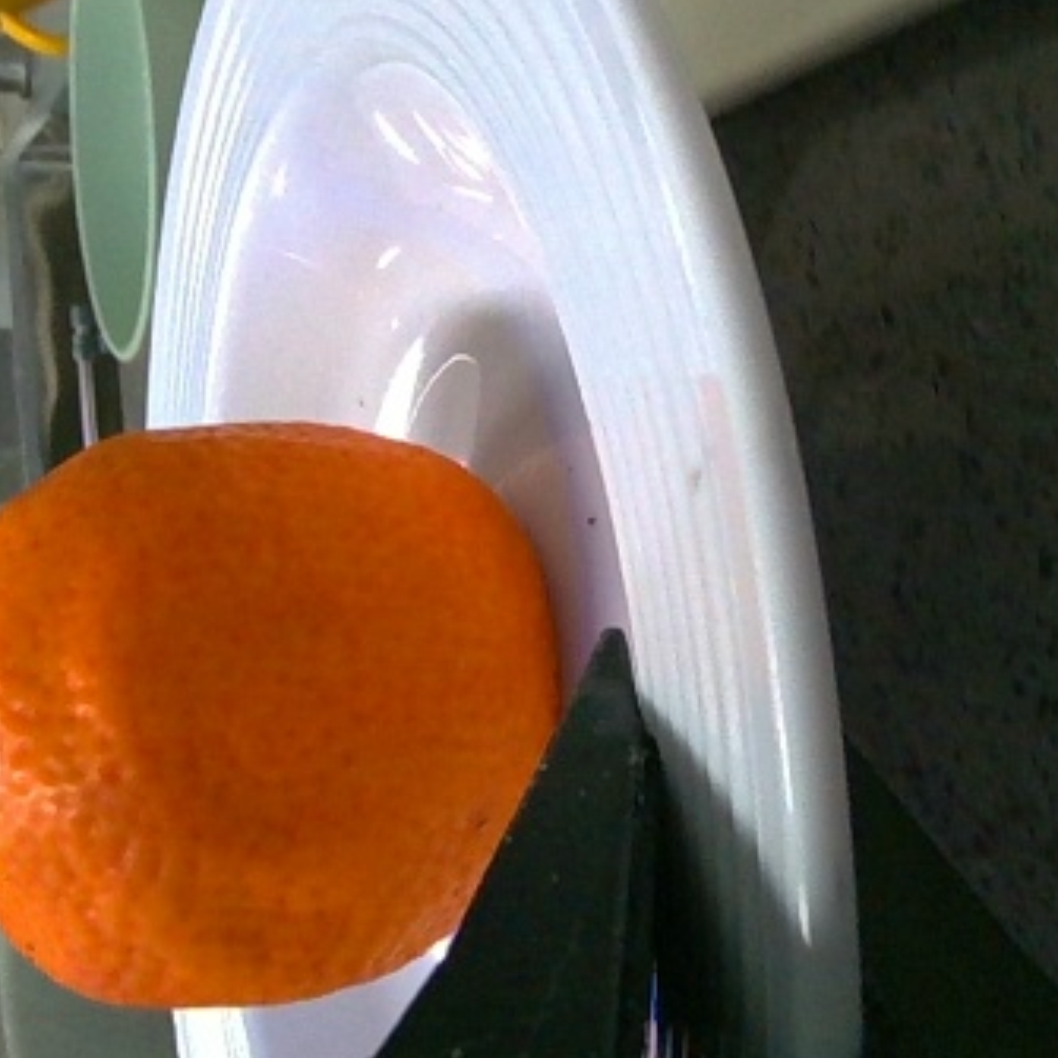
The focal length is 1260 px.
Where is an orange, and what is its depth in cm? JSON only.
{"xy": [260, 664], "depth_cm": 12.7}
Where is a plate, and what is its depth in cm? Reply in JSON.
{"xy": [456, 232], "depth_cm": 17.0}
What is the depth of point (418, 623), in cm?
13.7
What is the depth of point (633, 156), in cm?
7.9
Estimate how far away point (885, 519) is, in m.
0.176
